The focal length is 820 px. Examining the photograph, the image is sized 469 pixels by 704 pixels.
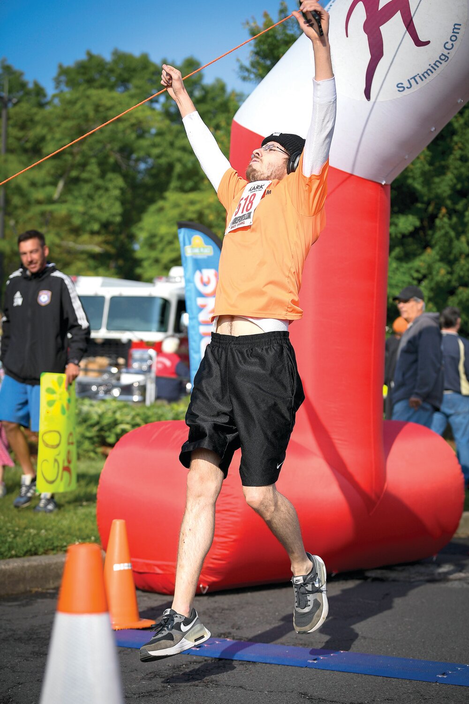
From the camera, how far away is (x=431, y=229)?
630 inches

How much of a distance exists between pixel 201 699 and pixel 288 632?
1091 millimetres

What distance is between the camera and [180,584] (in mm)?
3172

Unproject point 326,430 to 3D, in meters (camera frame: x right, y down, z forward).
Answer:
(0.55, 0.46, 4.88)

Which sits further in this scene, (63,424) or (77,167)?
(77,167)

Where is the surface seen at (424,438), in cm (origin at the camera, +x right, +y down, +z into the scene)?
(132, 60, 570)

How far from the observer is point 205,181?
31219mm

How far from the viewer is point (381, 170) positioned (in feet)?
16.1

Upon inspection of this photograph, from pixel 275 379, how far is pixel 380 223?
6.56 ft

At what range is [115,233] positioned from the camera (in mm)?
35188

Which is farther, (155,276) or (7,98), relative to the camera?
(155,276)

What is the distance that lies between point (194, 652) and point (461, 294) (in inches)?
492

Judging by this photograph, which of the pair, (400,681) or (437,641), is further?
(437,641)

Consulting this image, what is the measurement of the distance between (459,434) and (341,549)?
3372mm

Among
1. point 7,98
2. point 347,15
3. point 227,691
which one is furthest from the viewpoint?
point 7,98

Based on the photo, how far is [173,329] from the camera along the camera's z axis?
2081 centimetres

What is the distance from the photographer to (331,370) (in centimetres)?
488

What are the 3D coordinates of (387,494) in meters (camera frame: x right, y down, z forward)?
(0.94, 0.87, 5.04)

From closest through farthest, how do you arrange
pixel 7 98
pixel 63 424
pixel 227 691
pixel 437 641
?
1. pixel 227 691
2. pixel 437 641
3. pixel 63 424
4. pixel 7 98

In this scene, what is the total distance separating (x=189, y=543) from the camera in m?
3.23

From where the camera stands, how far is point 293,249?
11.4 feet

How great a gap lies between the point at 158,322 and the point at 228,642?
56.8 ft

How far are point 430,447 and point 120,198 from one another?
2856 centimetres
